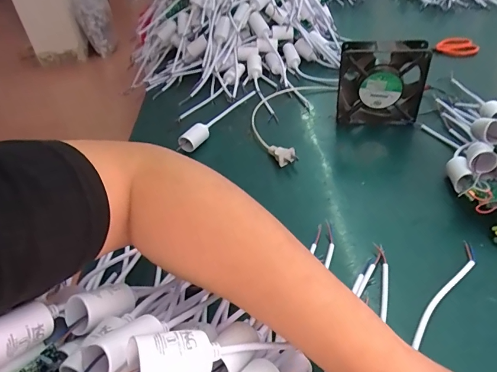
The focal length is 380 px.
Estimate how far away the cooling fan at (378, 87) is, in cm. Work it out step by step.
Opposite edges: (338, 81), (426, 81)
True size ≈ 13.0 cm
Apparent size = 426 - 338 = 88 px
Depth = focal length * true size / apparent size = 380 * 13.0 / 88 = 56.1 cm
